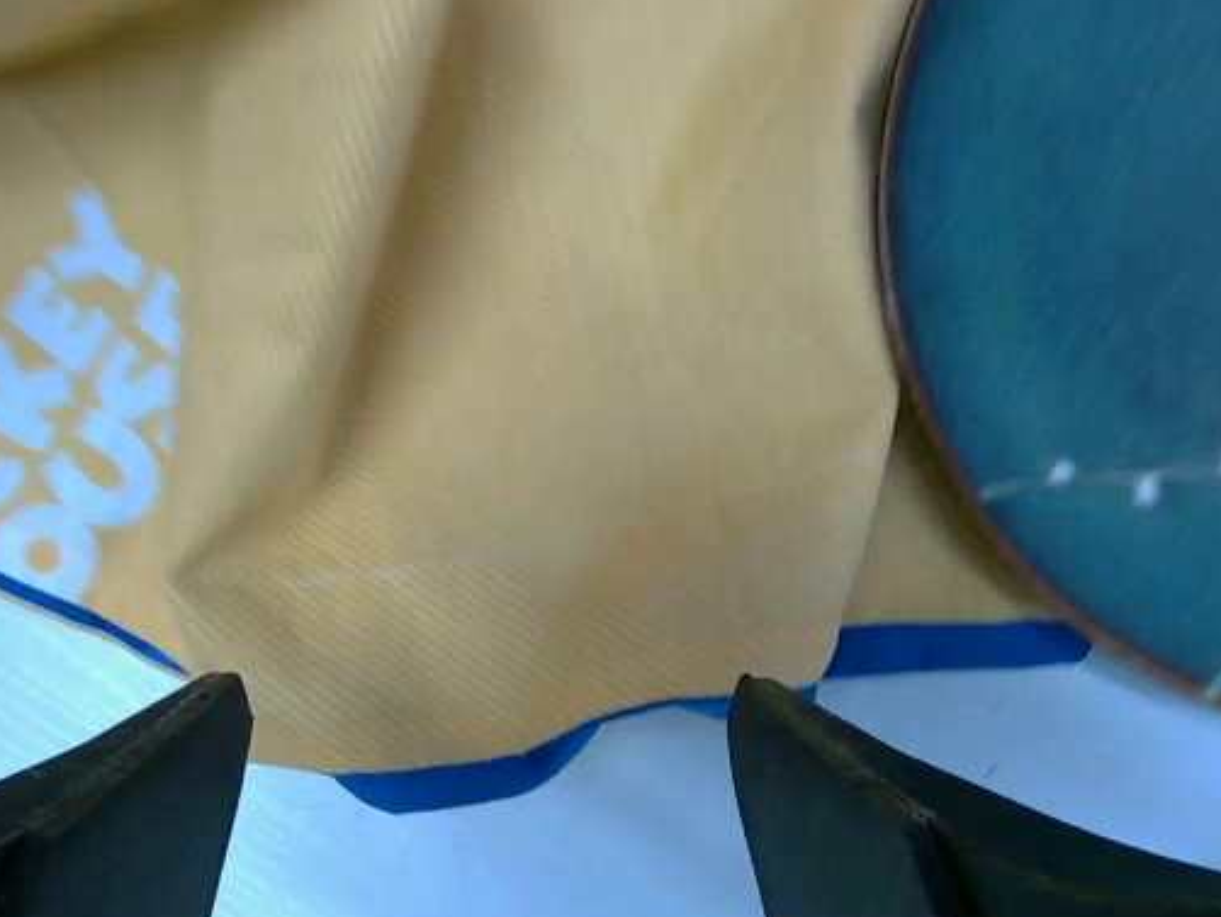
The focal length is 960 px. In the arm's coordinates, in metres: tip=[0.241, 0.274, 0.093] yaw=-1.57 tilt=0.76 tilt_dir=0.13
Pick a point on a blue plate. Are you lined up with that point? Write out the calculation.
Blue plate: pixel (1078, 156)
Spot straight below the gripper: (530, 612)
Offset right in the picture ≈ 0.115 m
Offset up in the picture ≈ 0.097 m
Picture right, in the arm's axes = (cos(yaw), sin(yaw)) = (cos(-1.57), sin(-1.57)) = (0.001, -1.000)
Picture up, in the arm's axes = (-sin(yaw), cos(yaw)) = (1.000, 0.001)
Move = offset right × picture right + offset up × picture up = 0.115 × (0.001, -1.000) + 0.097 × (1.000, 0.001) = (0.097, -0.115) m
Goal = tip + move = (0.241, 0.274) + (0.097, -0.115) = (0.338, 0.159) m
Distance to move = √(0.097² + (-0.115)²) = 0.150 m
Lined up (within 0.02 m)? 0.150 ≥ 0.02, so no
